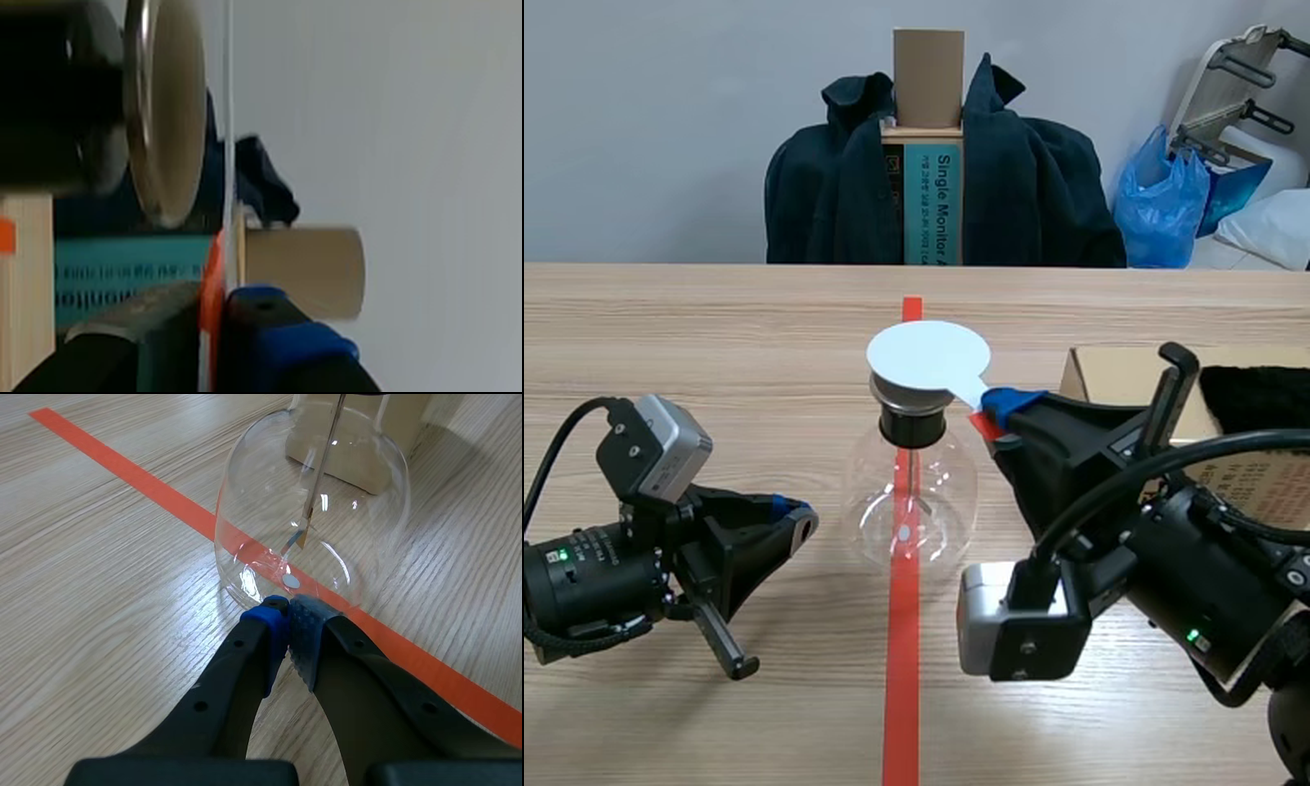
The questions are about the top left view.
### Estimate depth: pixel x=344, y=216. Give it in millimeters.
1125 mm.

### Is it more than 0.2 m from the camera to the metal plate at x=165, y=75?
Nope.

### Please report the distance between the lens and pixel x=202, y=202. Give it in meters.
0.593 m.

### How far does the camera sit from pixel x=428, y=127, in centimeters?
102.9 cm.

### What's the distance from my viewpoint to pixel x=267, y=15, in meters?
0.948 m.

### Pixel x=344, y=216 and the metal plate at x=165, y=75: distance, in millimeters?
997 mm.

